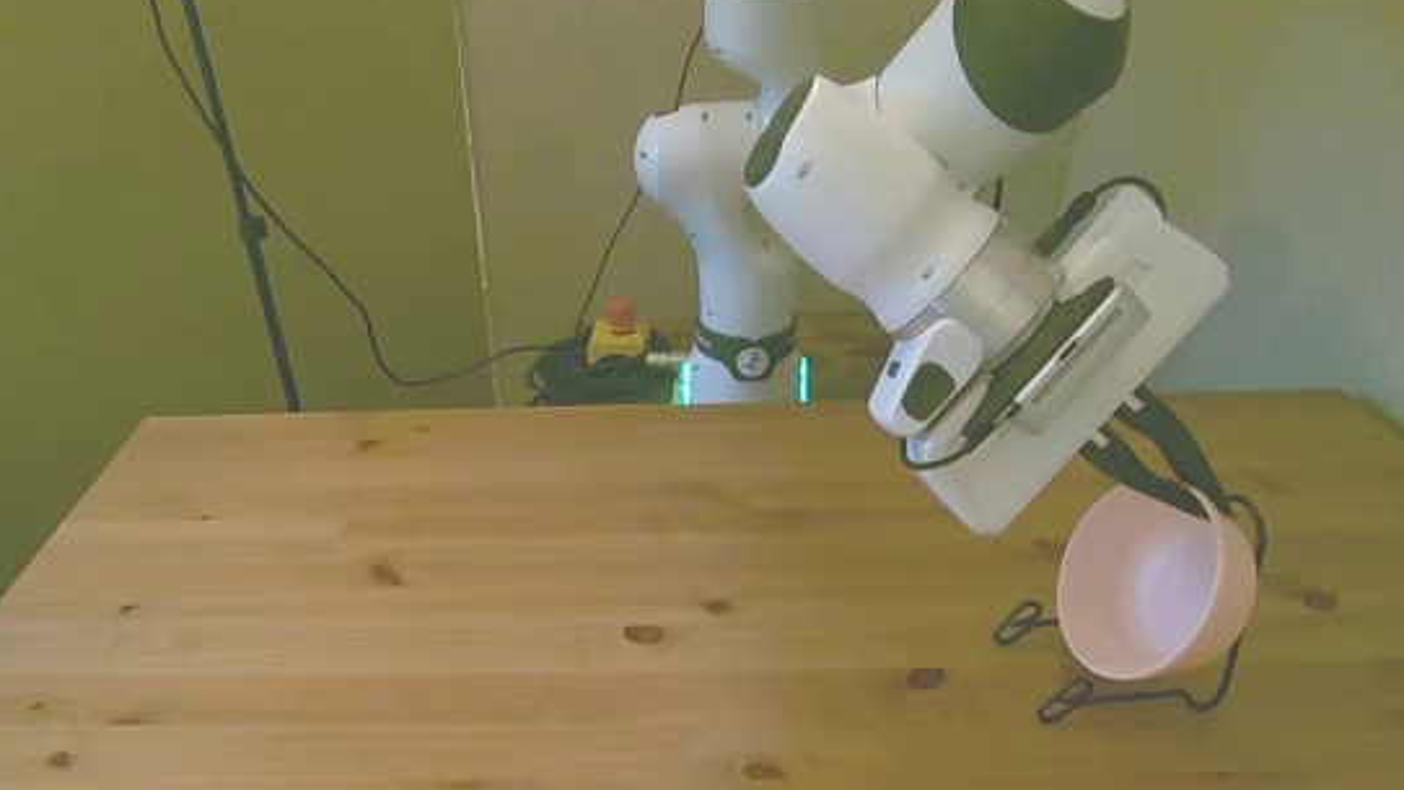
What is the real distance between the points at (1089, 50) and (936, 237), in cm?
11.3
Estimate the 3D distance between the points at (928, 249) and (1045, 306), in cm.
7.6
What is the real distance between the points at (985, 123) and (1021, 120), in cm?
1.8
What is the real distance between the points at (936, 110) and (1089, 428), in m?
0.197
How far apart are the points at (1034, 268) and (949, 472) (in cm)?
12.0
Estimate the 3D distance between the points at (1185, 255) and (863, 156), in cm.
18.6
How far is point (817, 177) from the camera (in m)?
0.542
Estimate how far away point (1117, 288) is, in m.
0.565
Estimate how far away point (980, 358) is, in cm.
55.4
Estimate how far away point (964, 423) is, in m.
0.580
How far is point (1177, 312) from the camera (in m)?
0.562
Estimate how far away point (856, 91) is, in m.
0.595
